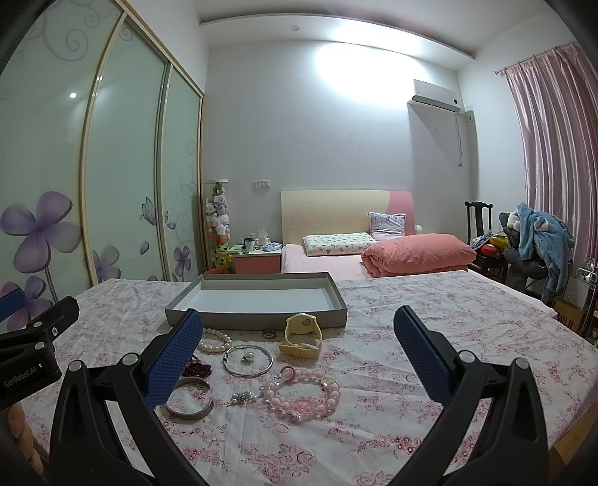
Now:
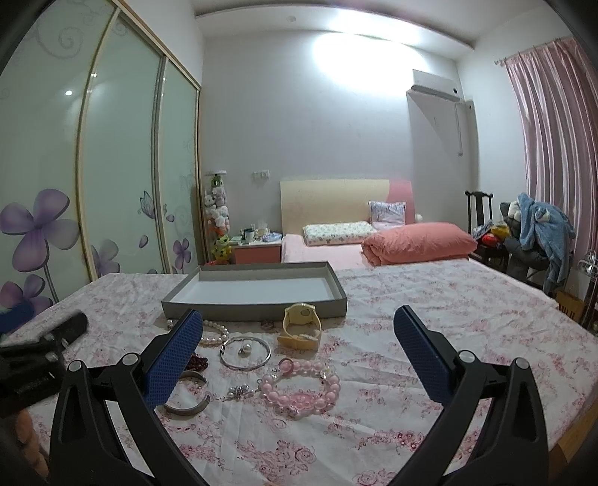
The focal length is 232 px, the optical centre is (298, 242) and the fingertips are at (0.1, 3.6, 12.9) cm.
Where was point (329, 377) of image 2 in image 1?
[330, 385]
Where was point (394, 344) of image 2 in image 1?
[392, 354]
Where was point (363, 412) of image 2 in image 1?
[362, 418]
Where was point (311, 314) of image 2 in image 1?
[312, 324]
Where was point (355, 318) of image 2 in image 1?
[355, 328]
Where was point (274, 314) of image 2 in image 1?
[275, 324]
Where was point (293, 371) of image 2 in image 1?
[294, 379]
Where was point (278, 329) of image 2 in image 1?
[279, 338]
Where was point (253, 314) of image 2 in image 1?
[256, 323]
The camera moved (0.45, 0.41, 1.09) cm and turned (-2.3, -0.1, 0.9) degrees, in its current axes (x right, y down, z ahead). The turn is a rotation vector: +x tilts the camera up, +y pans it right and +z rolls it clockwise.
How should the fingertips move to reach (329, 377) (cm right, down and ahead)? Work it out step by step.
In image 1: (330, 385)
Lens distortion: too large to triangulate
Estimated depth ≈ 22.4 cm
Right of the camera ≈ 3.4 cm
Down from the camera ≈ 15.0 cm
Offset = (right, down, depth) − fingertips = (3.4, 15.0, 22.4) − (0.1, 3.6, 12.9) = (3.3, 11.4, 9.5) cm
If I closed now, would that point be between the fingertips? no
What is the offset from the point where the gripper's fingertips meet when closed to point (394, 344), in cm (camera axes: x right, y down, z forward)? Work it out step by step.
In image 1: (392, 354)
Lens distortion: too large to triangulate
Estimated depth ≈ 27.6 cm
Right of the camera ≈ 13.1 cm
Down from the camera ≈ 14.0 cm
Offset = (right, down, depth) − fingertips = (13.1, 14.0, 27.6) − (0.1, 3.6, 12.9) = (13.0, 10.4, 14.7) cm
If I closed now, would that point be between the fingertips? no
